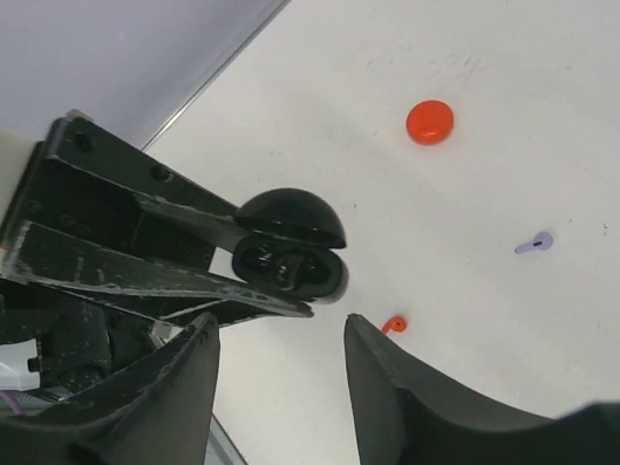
The gap between the jaw tips and the red earbud at [393, 325] is about 323 mm.
Aligning the TCP with the red disc requires a shift to the right.
Depth-wise, along the approach, the red disc lies in front of the fingers by 347 mm.
The distance from the fingertips to the lavender earbud at [533, 244] is 362 mm.
